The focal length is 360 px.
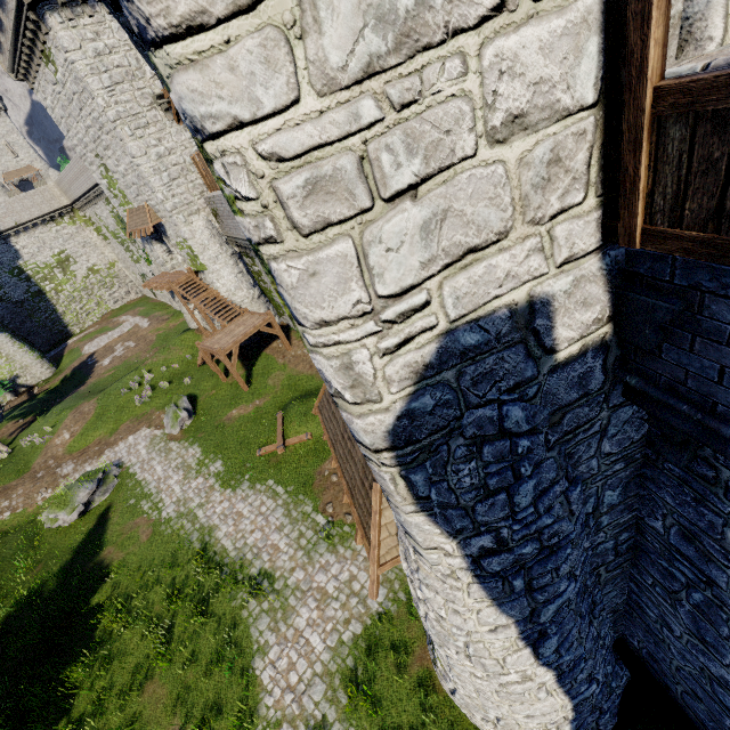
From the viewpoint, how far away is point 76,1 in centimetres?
1811

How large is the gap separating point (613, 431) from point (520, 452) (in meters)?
1.51

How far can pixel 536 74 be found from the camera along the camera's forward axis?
224 centimetres

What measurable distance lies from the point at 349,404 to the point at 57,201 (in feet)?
194

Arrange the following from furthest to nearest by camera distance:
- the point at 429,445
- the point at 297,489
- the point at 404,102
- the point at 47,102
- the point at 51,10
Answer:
the point at 47,102 → the point at 51,10 → the point at 297,489 → the point at 429,445 → the point at 404,102

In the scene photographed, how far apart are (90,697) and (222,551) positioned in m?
5.29

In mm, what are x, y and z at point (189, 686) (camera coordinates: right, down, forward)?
(-5213, 9560, 10867)

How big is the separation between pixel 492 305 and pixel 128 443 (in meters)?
26.7

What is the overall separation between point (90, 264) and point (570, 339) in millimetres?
59982

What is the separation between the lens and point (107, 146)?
2234 cm

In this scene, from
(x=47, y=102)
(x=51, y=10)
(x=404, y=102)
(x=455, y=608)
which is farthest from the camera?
(x=47, y=102)

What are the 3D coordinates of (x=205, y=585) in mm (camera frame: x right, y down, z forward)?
(-5817, 8069, 13344)

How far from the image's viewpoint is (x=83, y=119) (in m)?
22.0

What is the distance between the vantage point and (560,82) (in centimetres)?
230

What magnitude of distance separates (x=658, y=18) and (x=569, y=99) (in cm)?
50

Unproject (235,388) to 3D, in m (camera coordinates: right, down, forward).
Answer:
(-8.40, 1.52, 23.67)

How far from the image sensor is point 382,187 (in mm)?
2258

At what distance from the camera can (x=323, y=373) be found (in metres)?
3.11

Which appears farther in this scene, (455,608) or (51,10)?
(51,10)

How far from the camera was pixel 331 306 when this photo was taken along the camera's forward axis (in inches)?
100

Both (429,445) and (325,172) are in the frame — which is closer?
(325,172)

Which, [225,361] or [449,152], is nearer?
[449,152]

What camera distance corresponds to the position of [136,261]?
44.8 metres
